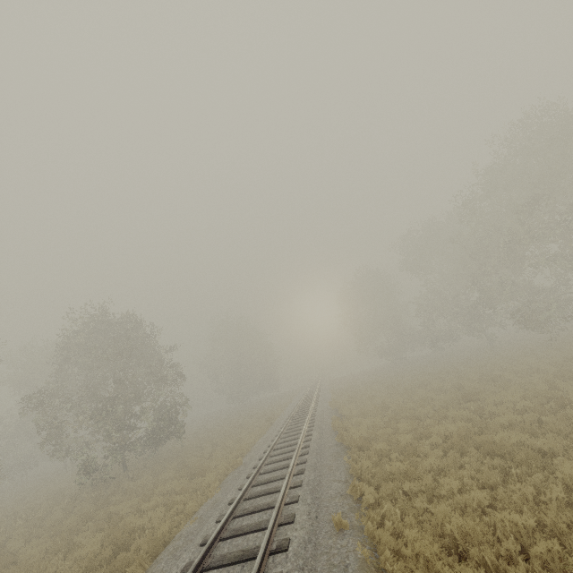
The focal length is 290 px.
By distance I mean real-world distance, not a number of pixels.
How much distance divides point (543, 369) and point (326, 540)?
54.0 ft

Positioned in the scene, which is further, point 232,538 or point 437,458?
point 437,458

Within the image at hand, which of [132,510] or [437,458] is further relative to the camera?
[132,510]

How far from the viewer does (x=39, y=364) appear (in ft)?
106

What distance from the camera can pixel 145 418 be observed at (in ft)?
67.9

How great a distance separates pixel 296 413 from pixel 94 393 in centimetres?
1559

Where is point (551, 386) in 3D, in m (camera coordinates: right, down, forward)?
(11.84, 4.45, 12.78)

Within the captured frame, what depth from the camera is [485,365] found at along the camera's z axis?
23.4m

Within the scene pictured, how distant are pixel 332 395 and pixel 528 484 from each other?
74.9 feet

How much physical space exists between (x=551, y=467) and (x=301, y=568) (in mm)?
6592

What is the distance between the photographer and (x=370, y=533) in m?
6.40

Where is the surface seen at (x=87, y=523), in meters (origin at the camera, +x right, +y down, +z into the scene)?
(-8.46, 10.05, 12.16)

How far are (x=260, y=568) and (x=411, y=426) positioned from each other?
374 inches

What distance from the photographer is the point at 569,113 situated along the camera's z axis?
64.5 ft

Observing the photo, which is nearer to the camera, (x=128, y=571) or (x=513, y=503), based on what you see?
(x=513, y=503)

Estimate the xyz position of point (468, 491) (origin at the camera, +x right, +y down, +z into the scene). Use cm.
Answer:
(445, 499, 699)

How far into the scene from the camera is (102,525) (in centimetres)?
1173

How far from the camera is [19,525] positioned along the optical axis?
15.1 m

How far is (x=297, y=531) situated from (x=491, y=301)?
26.4m

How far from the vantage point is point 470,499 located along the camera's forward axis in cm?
668

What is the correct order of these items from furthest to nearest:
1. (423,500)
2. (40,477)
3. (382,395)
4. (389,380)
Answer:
(40,477) > (389,380) > (382,395) > (423,500)

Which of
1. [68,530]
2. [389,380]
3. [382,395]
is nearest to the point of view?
[68,530]

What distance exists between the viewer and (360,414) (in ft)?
57.7
